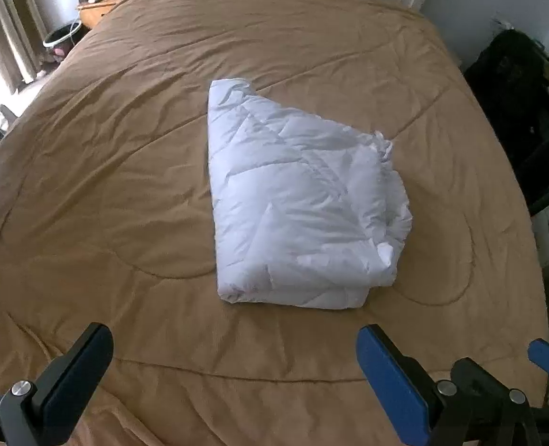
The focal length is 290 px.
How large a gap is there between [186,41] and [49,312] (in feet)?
2.472

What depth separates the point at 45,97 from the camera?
50.3cm

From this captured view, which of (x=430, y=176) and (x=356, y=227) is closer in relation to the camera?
(x=356, y=227)

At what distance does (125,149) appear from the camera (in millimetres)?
500

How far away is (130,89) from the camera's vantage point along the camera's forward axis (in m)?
0.563

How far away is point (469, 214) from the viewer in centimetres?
60.3

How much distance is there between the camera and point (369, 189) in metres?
0.421

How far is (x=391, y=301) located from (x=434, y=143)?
1.552ft

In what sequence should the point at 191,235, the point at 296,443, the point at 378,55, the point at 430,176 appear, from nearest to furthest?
the point at 296,443, the point at 191,235, the point at 430,176, the point at 378,55

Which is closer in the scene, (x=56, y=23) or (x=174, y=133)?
(x=174, y=133)

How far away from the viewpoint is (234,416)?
34.7 cm

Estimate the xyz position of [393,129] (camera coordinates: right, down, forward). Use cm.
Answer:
(30.4, -23.5, 66.7)

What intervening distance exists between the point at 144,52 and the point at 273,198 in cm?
60.5

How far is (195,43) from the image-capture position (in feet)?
2.250

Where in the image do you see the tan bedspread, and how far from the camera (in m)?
[99,207], 0.440 m

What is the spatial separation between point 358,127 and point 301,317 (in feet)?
1.486

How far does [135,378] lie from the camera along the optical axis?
338 mm

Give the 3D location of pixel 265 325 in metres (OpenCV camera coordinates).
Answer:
(-0.012, 0.151, 0.413)
